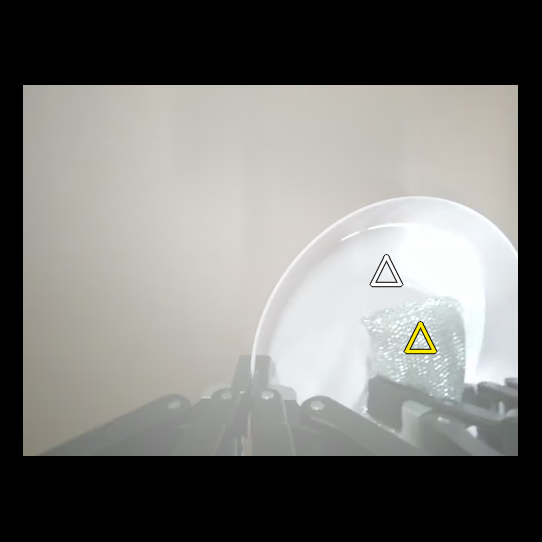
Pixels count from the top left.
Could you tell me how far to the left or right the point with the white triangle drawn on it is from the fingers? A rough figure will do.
7 cm to the right to line up with the point with the white triangle drawn on it.
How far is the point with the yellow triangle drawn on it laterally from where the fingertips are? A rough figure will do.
Estimate: 9 cm to the right.
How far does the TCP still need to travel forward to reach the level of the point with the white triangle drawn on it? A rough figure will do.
About 2 cm along the axis.
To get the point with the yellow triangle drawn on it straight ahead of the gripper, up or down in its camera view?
It's up.
